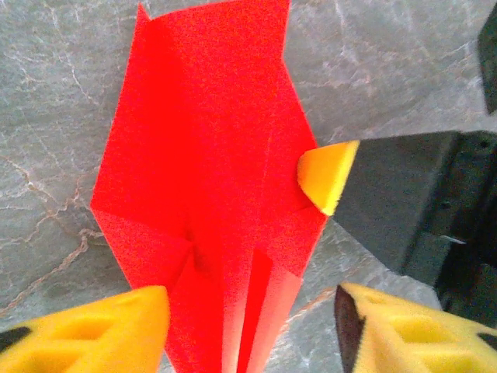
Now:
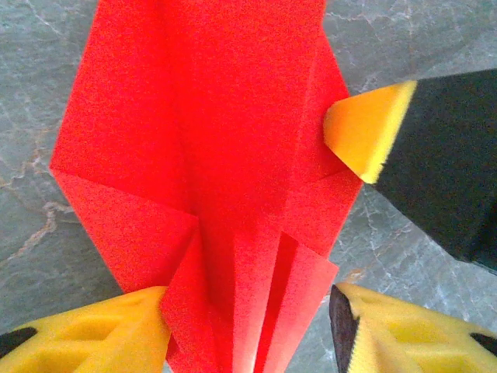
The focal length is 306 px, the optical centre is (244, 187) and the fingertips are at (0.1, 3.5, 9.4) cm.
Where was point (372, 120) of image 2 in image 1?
[329, 167]
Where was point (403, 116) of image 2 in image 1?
[350, 166]
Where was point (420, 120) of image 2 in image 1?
[363, 169]
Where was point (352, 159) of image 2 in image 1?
[316, 197]
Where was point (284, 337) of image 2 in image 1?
[265, 341]
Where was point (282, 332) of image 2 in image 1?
[261, 336]
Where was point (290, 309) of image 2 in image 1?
[266, 316]
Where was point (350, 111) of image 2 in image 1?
[315, 159]
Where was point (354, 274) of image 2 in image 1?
[326, 292]
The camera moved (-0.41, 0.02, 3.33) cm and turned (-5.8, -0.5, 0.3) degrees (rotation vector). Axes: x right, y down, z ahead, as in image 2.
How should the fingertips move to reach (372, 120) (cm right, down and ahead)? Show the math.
In image 1: (329, 167)
Lens distortion: small
Corrected for the turn = (329, 167) rotated by (5.8, 0.5, -0.3) degrees = (333, 135)
Parallax in x = 333 - 372 = -39 px
Pixels from centre = 333 - 244 = 89 px
Depth = (focal length * move right - pixels from centre * move ahead) / parallax = (306 * (-0.41) - 89 * 3.33) / (-39) = (-125.46 - 296.37) / (-39) = -421.83 / (-39) = 10.8 cm
Right of the camera = (x - centre x) * depth / focal length = (372 - 244) * 10.8 / 306 = 4.5 cm
Down from the camera = (y - centre y) * depth / focal length = (120 - 187) * 10.8 / 306 = -2.4 cm
Offset = (right, down, depth) - fingertips = (4.5, -2.4, 10.8) - (0.1, 3.5, 9.4) = (4.4, -5.9, 1.4) cm
Between the fingers? no
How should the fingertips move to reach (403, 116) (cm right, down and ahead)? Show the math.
In image 1: (350, 166)
Lens distortion: small
Corrected for the turn = (350, 166) rotated by (5.8, 0.5, -0.3) degrees = (354, 134)
Parallax in x = 354 - 403 = -49 px
Pixels from centre = 354 - 244 = 110 px
Depth = (focal length * move right - pixels from centre * move ahead) / parallax = (306 * (-0.41) - 110 * 3.33) / (-49) = (-125.46 - 366.3) / (-49) = -491.76 / (-49) = 10.0 cm
Right of the camera = (x - centre x) * depth / focal length = (403 - 244) * 10.0 / 306 = 5.2 cm
Down from the camera = (y - centre y) * depth / focal length = (116 - 187) * 10.0 / 306 = -2.3 cm
Offset = (right, down, depth) - fingertips = (5.2, -2.3, 10.0) - (0.1, 3.5, 9.4) = (5.1, -5.8, 0.6) cm
Between the fingers? no
